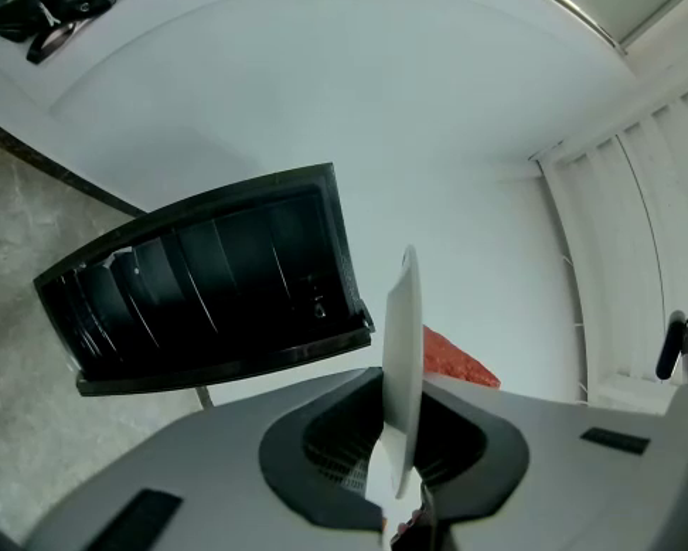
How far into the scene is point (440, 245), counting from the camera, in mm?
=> 1151mm
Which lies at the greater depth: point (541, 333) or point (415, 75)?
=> point (541, 333)
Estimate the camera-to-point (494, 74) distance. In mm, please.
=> 437mm
